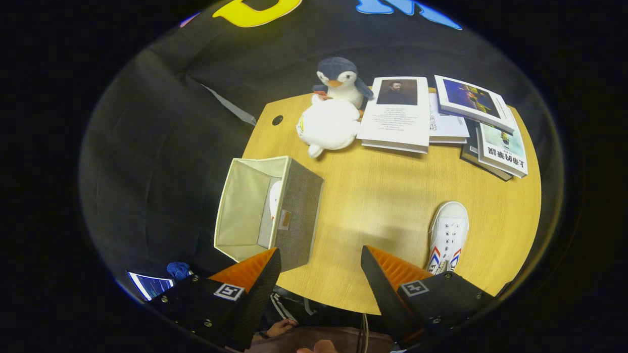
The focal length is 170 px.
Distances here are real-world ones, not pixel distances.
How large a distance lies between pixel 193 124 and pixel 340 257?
1.056 metres

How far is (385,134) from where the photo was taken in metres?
0.331

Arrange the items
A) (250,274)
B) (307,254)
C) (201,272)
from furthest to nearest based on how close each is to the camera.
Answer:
(201,272) → (307,254) → (250,274)

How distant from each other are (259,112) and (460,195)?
1081 millimetres

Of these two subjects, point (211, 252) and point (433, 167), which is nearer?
point (433, 167)

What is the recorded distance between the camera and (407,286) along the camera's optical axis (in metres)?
0.060

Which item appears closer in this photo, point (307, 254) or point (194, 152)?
point (307, 254)

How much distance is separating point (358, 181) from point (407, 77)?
0.393 meters

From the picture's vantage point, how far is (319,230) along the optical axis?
40.6cm

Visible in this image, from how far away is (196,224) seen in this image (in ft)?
2.661

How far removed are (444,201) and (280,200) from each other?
347 mm

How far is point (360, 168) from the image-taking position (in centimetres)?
41.3

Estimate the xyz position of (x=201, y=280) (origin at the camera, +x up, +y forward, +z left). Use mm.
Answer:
(-70, 63, 70)

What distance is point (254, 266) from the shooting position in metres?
0.101

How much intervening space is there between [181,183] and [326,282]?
94.1 centimetres

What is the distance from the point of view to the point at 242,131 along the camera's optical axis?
105.2 centimetres

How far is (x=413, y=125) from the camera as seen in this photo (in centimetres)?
29.6

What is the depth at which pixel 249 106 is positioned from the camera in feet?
2.888

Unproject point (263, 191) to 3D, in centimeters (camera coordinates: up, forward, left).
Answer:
(-5.2, 51.3, 16.0)

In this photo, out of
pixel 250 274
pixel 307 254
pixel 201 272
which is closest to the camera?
pixel 250 274

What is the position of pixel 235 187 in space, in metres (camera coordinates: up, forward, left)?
(-0.030, 0.408, 0.209)

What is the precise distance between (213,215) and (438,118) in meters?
1.219

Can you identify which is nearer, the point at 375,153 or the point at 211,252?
the point at 375,153
